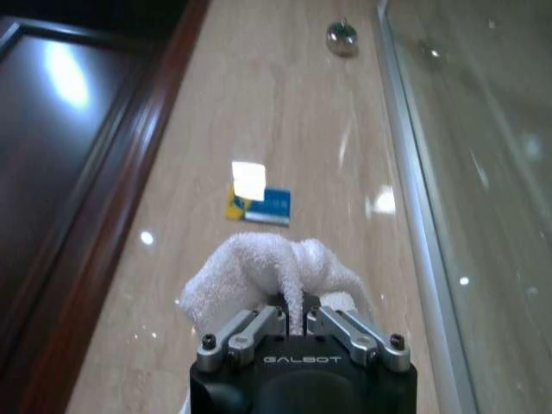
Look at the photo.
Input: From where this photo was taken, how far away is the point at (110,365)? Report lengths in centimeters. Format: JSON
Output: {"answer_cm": 38.7}
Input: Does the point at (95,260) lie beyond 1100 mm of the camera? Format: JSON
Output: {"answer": false}
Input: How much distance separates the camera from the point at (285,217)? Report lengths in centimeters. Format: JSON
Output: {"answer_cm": 52.1}
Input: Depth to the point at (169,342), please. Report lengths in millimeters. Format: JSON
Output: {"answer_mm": 409}
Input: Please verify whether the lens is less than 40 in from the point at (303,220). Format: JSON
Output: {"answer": true}
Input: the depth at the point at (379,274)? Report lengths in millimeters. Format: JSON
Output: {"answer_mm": 484}
